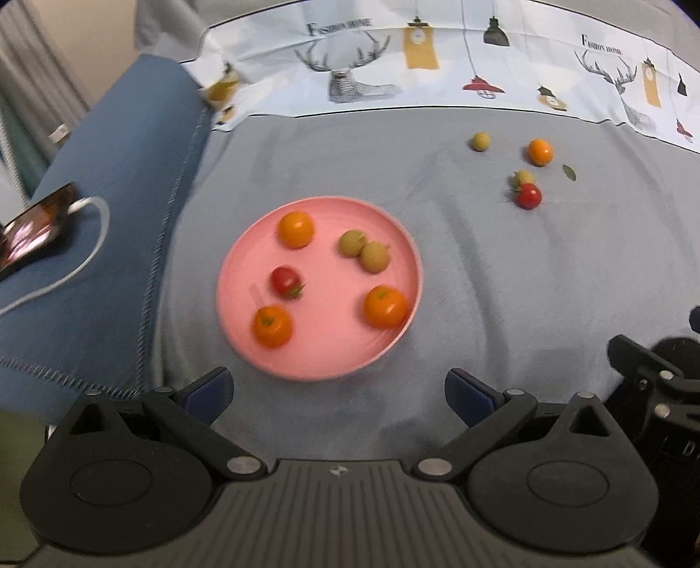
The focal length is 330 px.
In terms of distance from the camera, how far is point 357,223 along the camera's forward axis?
0.345 metres

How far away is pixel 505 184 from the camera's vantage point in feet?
1.193

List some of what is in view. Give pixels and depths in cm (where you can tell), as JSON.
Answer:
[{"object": "orange fruit", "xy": [539, 152], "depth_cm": 35.7}, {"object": "printed white fabric band", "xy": [437, 60]}, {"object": "tan fruit", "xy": [480, 141], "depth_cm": 38.6}, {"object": "yellowish fruit", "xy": [523, 176], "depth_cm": 34.4}, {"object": "small green leaf", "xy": [568, 172], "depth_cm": 35.9}, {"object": "pink plate", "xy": [332, 354], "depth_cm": 29.3}]

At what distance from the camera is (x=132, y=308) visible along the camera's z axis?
0.281 metres

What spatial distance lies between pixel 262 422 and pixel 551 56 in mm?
820

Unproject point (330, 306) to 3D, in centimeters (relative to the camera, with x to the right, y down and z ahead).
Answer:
(-1.1, 1.4, 31.4)

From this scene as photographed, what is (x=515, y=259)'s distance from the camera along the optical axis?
1.029ft

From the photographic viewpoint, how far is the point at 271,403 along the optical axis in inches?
11.10

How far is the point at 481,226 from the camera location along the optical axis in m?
0.339

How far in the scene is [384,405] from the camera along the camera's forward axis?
0.878 ft

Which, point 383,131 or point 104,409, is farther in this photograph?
point 383,131

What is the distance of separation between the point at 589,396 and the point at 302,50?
0.678 m

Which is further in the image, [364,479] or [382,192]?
[382,192]

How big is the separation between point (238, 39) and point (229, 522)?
26.72 inches

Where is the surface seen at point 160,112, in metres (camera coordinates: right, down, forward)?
(-0.260, -0.258, 0.361)

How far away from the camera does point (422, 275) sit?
0.322 metres

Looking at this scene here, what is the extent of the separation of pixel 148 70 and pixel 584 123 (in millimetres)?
767

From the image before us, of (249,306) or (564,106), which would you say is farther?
(564,106)
